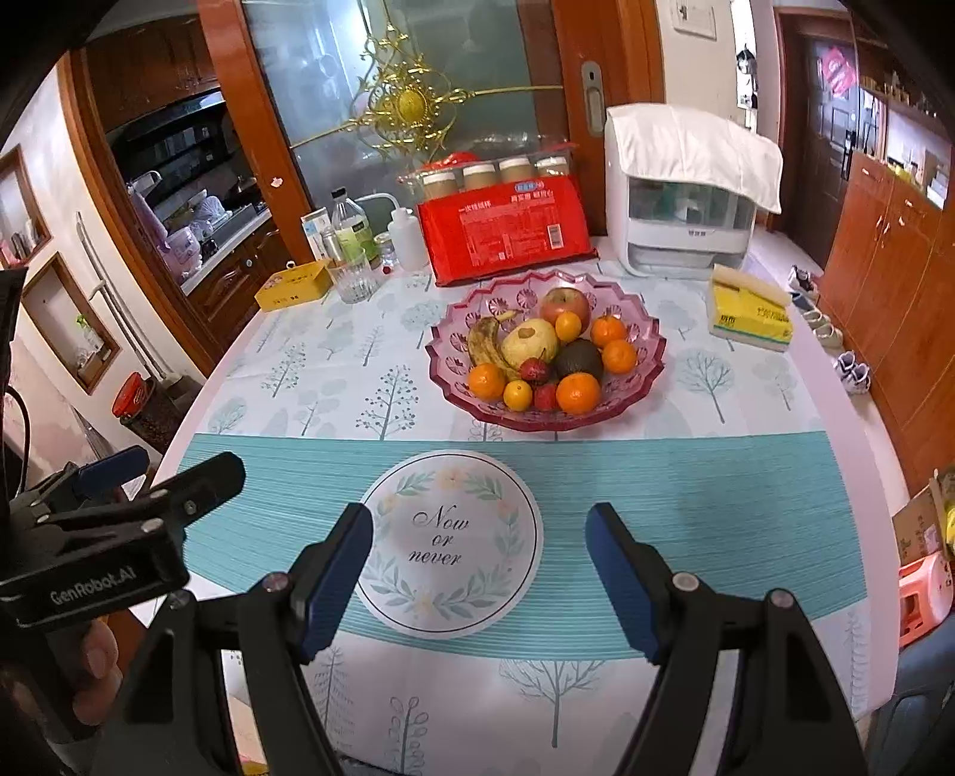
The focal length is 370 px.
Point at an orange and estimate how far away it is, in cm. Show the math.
Location: (578, 391)
Edges: (556, 393), (600, 393)
Size in the image = 600 - 556 = 44 px
Real size ~ 4.4 cm
Distance = focal length * real size / size in the image = 370 * 4.4 / 44 = 37.0 cm
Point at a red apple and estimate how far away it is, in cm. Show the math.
Location: (561, 297)
Edges: (542, 301), (590, 313)
Size in the image = sqrt((590 - 542)**2 + (313 - 301)**2) = 49 px
Real size ~ 6.1 cm
Distance = focal length * real size / size in the image = 370 * 6.1 / 49 = 46.1 cm
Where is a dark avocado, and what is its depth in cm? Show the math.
Location: (578, 357)
Edges: (556, 357), (601, 360)
Size in the image = sqrt((601 - 556)**2 + (360 - 357)**2) = 45 px
Real size ~ 5.1 cm
Distance = focal length * real size / size in the image = 370 * 5.1 / 45 = 41.9 cm
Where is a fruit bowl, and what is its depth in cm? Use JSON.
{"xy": [518, 295], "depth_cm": 49.5}
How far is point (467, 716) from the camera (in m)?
0.233
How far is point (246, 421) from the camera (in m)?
0.504
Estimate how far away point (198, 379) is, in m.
1.266
